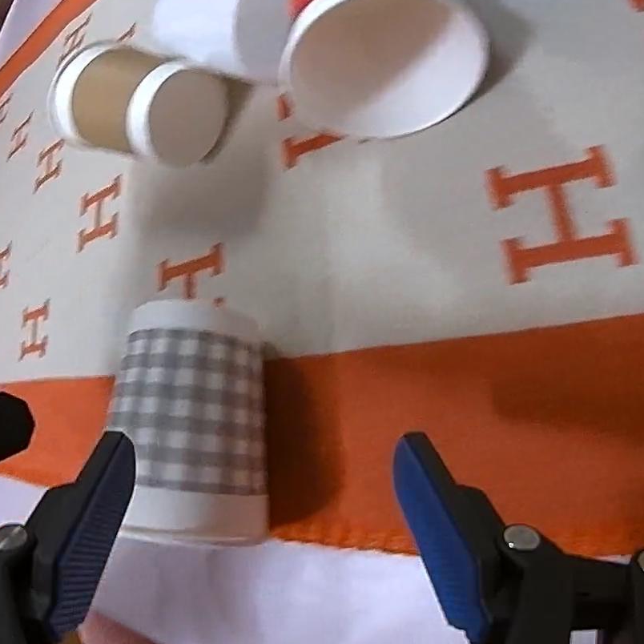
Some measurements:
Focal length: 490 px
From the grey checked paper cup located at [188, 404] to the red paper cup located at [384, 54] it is 0.142 meters.
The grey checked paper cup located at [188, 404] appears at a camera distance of 0.161 meters.
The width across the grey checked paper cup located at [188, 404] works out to 0.057 meters.
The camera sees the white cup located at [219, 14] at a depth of 0.184 meters.
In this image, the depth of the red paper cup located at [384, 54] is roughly 0.157 meters.
